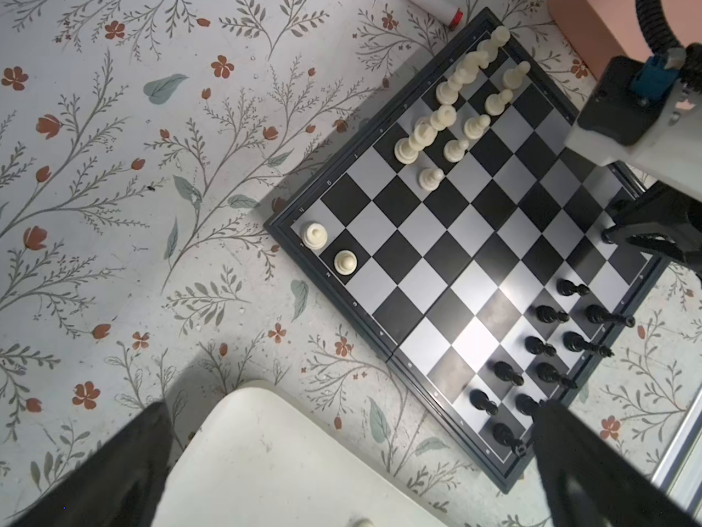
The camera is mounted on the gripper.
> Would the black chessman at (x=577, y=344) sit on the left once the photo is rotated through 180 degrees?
yes
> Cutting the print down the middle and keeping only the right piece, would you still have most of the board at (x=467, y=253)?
yes
